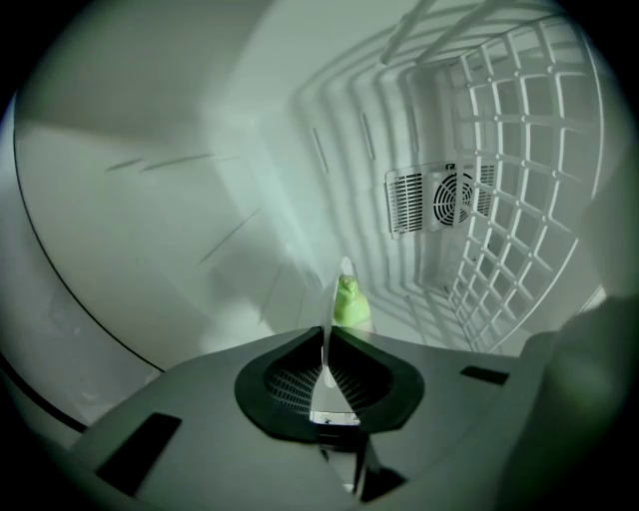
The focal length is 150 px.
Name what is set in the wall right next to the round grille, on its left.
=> A rectangular slatted vent
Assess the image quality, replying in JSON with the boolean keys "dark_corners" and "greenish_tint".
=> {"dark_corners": true, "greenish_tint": true}
distance from camera to the point at column 202, row 332?
=> about 74 mm
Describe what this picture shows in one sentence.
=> A wide-angle view from a gripper shows the inside of a pale, fridge-like compartment with a white wire rack on the right, vents on the back wall and a small green object near the gripper's tip.
Is the gap between the camera and the point at column 257, row 134 smaller than 90 mm?
=> no
What's the depth to the fan vent near column 440, row 200?
=> about 172 mm
Work out whether the point near column 347, row 299 or the point at column 290, row 163 is the more distant one.
=> the point at column 290, row 163
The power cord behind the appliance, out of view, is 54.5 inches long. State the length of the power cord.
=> 54.5 inches
